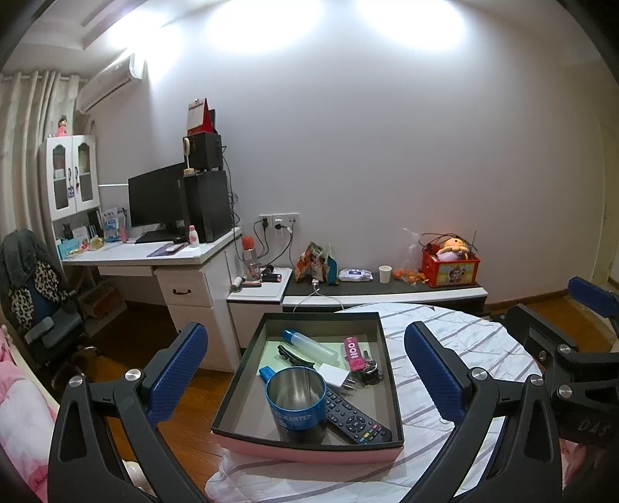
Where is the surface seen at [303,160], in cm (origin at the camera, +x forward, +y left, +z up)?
(131.7, -0.2, 54.6)

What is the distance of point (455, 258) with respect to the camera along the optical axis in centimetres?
117.5

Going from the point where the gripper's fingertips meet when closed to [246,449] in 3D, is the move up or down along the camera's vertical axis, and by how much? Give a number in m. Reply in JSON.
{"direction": "down", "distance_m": 0.217}

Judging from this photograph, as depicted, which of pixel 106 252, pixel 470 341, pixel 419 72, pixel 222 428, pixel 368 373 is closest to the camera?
pixel 222 428

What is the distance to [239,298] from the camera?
1.233 metres

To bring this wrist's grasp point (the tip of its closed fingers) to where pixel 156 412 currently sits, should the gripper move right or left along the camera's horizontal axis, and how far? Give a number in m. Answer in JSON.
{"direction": "left", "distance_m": 0.051}

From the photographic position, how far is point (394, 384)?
0.924ft

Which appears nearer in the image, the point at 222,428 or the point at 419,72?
the point at 222,428

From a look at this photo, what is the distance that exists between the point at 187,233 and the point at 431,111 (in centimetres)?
158.6

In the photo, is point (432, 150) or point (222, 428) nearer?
point (222, 428)

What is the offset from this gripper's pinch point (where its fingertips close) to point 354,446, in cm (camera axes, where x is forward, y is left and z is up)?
(6.7, -5.7, -17.9)

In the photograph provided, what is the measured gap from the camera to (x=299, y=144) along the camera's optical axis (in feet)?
4.222

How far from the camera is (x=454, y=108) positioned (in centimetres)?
107.0

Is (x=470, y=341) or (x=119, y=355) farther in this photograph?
(x=119, y=355)

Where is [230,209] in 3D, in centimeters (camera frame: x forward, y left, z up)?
(140.0, 44.6, 27.2)

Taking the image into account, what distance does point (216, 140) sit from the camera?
118.6 centimetres

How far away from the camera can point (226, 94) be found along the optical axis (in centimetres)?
122.0

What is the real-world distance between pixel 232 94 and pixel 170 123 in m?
0.512

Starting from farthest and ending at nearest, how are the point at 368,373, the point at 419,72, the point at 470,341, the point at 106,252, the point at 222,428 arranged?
the point at 106,252 > the point at 419,72 > the point at 470,341 > the point at 368,373 > the point at 222,428

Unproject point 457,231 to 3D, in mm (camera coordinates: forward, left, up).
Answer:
(1316, -1006, 150)

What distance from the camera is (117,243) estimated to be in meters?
1.461

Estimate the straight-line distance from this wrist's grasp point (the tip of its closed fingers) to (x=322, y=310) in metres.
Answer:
1.107

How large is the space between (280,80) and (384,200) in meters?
0.972

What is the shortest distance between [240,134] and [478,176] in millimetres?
1545

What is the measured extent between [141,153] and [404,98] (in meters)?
1.886

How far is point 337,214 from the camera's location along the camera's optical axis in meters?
1.398

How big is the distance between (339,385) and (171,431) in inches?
42.87
